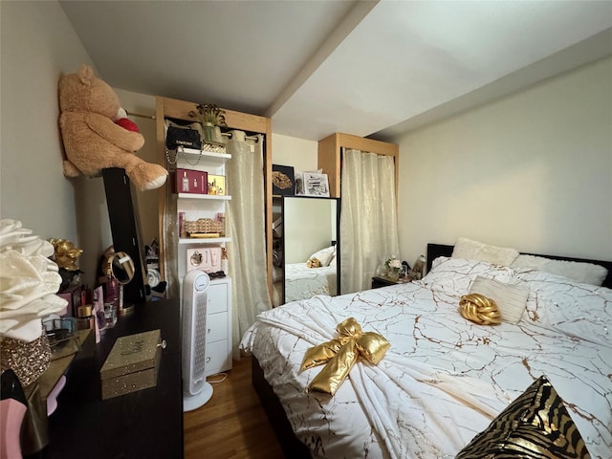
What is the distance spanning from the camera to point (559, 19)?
1221mm

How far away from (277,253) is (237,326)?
86 cm

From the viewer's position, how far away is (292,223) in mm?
2738

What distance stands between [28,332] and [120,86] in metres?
2.38

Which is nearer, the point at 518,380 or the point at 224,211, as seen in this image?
the point at 518,380

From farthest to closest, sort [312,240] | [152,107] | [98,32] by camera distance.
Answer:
[312,240], [152,107], [98,32]

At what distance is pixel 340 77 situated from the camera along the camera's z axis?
1.71 metres

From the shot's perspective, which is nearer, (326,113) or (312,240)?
(326,113)

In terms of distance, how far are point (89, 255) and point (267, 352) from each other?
48.7 inches

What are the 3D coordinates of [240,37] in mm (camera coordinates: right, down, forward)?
(-417, -1221, 1477)

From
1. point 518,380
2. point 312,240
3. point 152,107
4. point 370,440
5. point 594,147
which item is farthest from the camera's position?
point 312,240

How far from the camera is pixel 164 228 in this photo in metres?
2.05

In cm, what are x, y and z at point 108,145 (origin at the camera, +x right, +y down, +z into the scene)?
(-103, -44, 121)

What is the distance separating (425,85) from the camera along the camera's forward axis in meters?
1.83

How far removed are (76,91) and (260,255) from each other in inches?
68.9

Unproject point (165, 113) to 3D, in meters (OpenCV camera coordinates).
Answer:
(-1.21, -1.00, 2.00)

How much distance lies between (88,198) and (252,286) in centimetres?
150

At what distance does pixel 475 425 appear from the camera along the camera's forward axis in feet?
2.62

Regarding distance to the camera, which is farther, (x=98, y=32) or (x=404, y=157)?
(x=404, y=157)

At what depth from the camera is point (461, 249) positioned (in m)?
2.42

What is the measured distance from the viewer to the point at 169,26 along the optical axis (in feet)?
4.58

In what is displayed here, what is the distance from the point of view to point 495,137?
2297 mm

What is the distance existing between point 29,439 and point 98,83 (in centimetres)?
146
